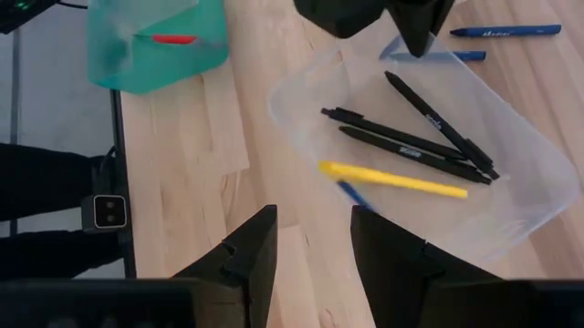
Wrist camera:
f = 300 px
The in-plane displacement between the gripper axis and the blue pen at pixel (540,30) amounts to 22.0 centimetres right and 7.7 centimetres up.
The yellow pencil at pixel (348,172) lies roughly 21.5 centimetres from the fingertips.
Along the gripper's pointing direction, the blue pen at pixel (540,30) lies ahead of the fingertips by 20.1 centimetres.
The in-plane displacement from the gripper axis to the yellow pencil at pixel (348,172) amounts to 5.2 centimetres right and 6.3 centimetres down.
